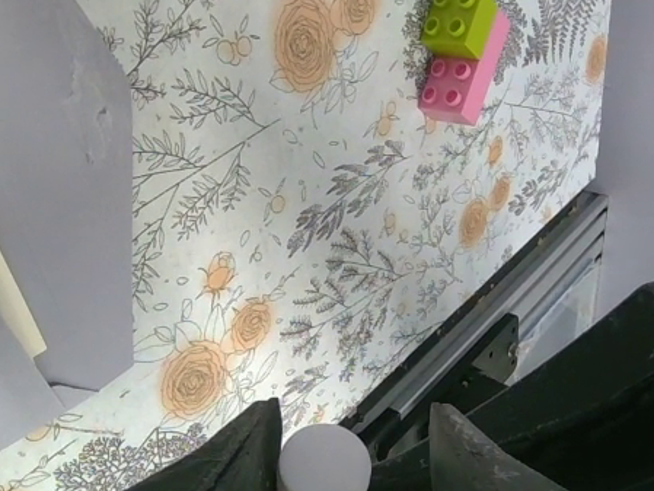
From where the picture was taken, the glue stick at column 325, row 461 is about 0.137 meters away.
